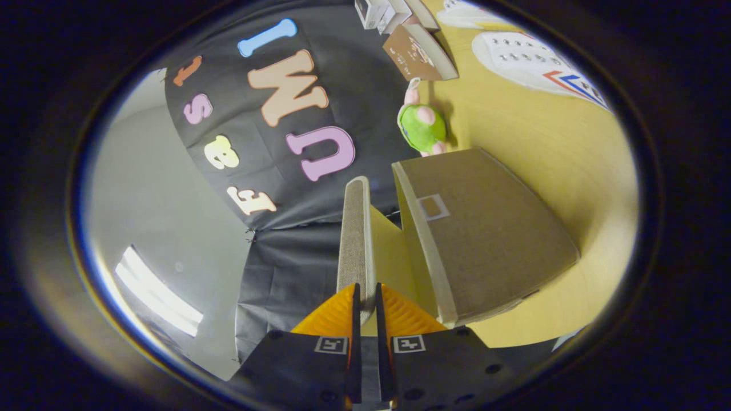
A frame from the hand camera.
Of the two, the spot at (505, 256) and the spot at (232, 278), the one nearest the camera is the spot at (505, 256).
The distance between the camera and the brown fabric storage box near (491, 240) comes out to 14 cm.
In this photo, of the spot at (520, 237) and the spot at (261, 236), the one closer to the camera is the spot at (520, 237).
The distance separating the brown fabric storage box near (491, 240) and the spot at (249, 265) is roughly 144 cm.
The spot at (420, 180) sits 24 cm from the camera.
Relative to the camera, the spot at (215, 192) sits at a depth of 102 cm.
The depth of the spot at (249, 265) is 111 cm.
